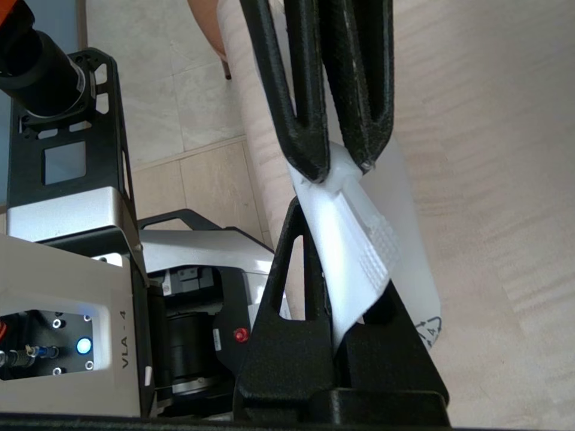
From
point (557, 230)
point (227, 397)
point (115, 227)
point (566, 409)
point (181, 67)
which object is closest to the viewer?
point (566, 409)

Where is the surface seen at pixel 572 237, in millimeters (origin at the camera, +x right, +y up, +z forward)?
(172, -14, 230)

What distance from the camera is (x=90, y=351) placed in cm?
44.5

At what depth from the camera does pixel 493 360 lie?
0.705 feet

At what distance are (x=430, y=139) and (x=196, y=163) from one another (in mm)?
1078

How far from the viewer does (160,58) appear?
1.46m

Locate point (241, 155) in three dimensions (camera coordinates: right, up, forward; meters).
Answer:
(-0.145, 0.190, 1.232)

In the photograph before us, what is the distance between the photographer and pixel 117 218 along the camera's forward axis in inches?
18.39

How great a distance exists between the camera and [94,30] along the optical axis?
63.20 inches

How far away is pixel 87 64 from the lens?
550mm

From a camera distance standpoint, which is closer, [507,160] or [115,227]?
[507,160]

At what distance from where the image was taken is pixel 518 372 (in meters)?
0.21

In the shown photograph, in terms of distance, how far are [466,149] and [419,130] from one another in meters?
0.03

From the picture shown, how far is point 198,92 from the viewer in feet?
4.47

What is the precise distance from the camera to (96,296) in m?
0.38

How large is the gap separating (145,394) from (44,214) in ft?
0.83

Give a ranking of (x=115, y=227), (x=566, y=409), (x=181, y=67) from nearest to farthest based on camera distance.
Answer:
(x=566, y=409) < (x=115, y=227) < (x=181, y=67)

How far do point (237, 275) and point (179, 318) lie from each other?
0.560 ft

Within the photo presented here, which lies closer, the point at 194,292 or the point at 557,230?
the point at 557,230

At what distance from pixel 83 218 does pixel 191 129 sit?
901mm

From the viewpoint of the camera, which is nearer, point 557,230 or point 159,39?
point 557,230

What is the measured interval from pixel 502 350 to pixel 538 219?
0.275ft

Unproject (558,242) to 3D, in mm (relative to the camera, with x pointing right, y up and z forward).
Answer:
(164, -16, 230)
